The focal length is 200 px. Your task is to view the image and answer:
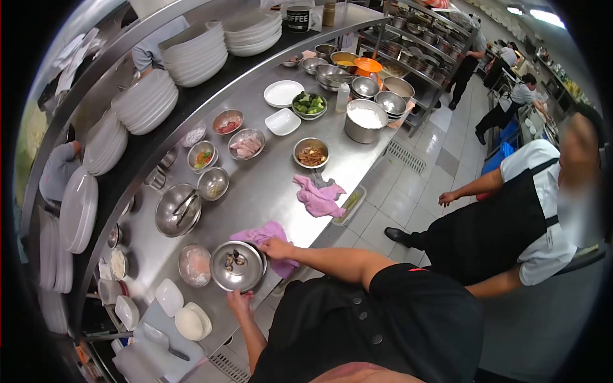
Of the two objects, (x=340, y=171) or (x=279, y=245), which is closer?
(x=279, y=245)

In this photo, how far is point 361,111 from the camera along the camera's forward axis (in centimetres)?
89.8

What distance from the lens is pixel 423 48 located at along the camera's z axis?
4.693ft

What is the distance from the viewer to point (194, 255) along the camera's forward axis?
67.1cm

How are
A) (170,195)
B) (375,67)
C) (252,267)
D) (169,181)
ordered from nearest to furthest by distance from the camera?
(252,267) → (170,195) → (169,181) → (375,67)

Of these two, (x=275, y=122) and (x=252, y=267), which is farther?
(x=275, y=122)

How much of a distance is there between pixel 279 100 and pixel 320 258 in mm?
848

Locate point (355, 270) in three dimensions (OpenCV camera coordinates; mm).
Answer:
(98, 185, 441)

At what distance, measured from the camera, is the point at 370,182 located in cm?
186.8

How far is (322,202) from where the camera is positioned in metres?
0.757

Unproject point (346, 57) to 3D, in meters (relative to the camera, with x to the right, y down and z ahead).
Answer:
(0.219, -0.916, 1.070)

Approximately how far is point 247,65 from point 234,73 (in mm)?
47

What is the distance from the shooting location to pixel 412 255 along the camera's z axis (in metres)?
1.569

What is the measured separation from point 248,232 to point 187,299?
1.557 feet

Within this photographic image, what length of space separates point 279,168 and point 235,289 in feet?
1.785

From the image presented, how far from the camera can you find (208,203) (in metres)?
0.764

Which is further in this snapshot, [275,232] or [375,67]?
[375,67]

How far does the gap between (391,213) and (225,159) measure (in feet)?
4.937

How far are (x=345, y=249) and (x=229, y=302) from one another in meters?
0.415

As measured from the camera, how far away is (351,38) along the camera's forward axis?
2.875m

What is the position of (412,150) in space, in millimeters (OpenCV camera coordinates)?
(1168, -517, 2074)

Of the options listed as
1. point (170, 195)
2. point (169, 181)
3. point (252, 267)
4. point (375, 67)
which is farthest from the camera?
point (375, 67)

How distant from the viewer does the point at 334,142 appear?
0.932 metres
